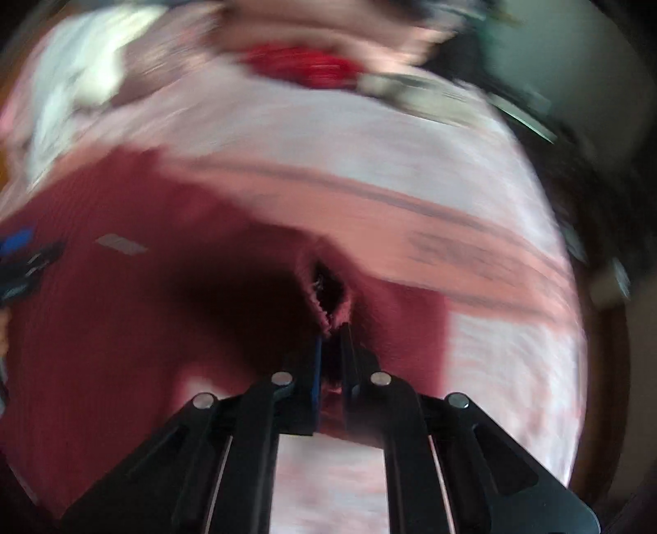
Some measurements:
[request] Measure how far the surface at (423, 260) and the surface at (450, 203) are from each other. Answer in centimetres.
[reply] 11.4 cm
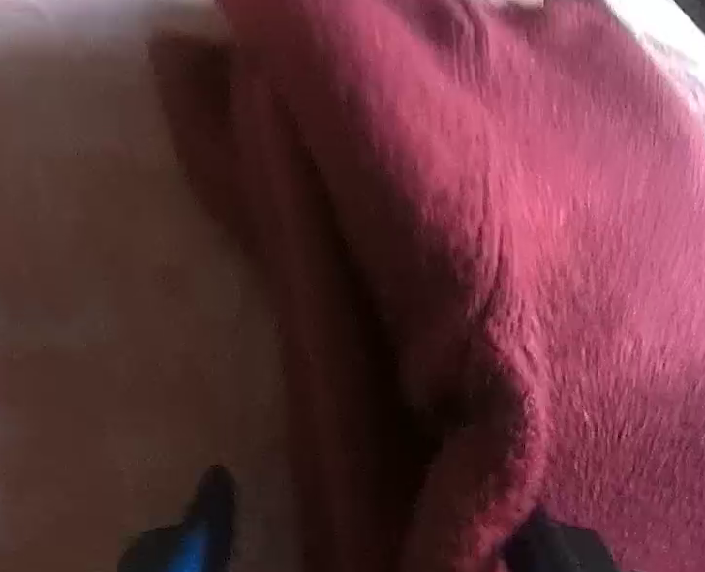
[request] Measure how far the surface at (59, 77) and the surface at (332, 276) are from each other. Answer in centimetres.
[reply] 13.7 cm
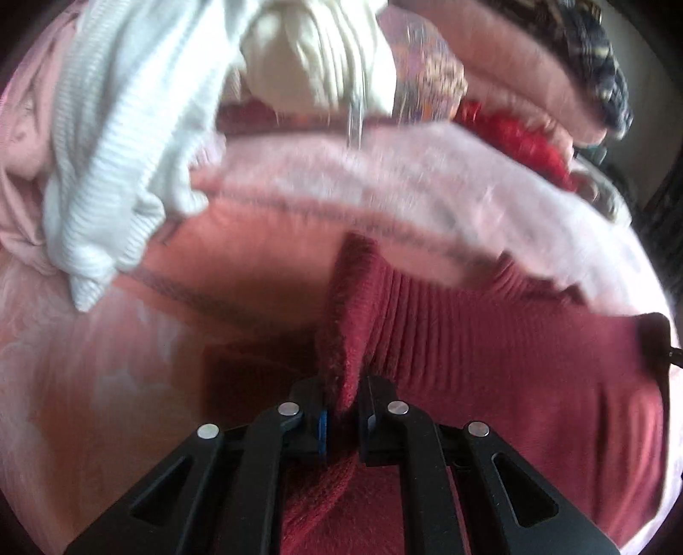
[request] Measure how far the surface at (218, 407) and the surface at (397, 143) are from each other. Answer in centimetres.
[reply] 35.0 cm
